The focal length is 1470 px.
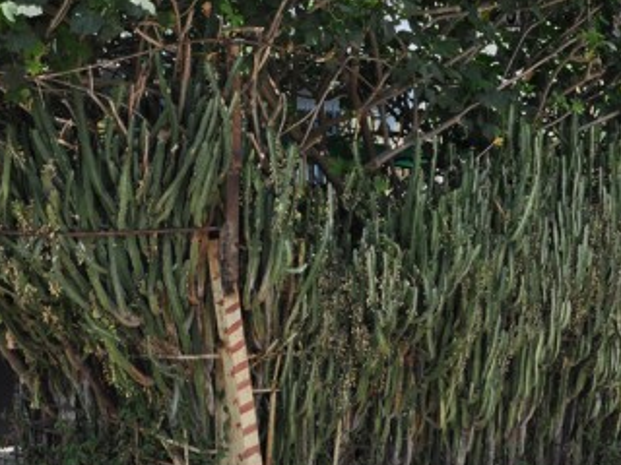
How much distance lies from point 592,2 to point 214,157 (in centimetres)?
300

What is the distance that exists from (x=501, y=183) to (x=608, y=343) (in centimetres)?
127

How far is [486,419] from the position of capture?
26.5 feet

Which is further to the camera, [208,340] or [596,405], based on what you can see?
[596,405]

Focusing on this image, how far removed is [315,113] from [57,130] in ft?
4.41

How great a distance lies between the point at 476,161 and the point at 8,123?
2489 millimetres

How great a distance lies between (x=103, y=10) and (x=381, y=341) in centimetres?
220

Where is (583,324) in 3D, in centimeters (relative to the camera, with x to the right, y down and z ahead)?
(155, 52, 859)

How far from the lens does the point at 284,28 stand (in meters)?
7.22

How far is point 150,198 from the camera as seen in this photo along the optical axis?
699cm

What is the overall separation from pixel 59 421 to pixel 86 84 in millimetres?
2105

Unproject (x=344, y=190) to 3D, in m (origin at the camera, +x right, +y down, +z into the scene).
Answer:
(0.17, -0.22, 7.58)

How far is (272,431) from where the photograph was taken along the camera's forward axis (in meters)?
7.35

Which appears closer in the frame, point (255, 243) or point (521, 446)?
point (255, 243)

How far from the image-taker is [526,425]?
8.62 metres

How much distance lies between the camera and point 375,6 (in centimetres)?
745

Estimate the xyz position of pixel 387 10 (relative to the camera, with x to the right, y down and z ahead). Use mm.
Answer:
(396, -1145, 7550)

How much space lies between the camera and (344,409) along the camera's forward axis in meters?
7.48

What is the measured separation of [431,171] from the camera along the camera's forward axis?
7.85 metres

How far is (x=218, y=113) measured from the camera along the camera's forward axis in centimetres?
694

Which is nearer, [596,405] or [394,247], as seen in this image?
[394,247]
